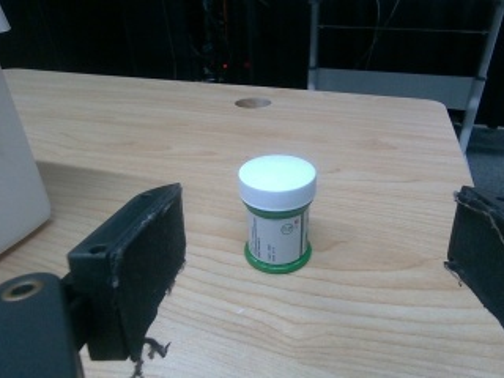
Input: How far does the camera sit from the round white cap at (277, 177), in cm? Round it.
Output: 17 centimeters.
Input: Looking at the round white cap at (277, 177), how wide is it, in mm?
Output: 37 millimeters.
